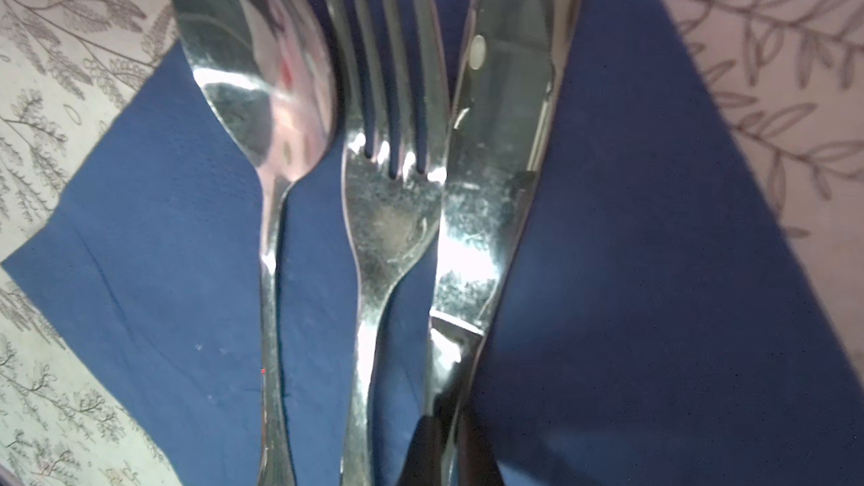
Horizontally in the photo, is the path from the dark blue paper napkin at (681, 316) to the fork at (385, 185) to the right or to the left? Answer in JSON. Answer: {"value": "left"}
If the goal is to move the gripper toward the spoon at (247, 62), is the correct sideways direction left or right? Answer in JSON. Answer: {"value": "left"}
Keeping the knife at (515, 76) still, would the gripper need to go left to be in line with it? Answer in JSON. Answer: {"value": false}
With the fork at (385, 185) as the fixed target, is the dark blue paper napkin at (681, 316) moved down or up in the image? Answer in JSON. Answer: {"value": "up"}
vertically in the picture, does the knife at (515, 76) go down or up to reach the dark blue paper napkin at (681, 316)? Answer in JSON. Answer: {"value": "down"}
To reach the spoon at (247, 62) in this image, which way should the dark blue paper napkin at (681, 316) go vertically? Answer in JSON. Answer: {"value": "up"}
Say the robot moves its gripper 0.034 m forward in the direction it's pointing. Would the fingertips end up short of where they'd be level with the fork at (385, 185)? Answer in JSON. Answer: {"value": false}
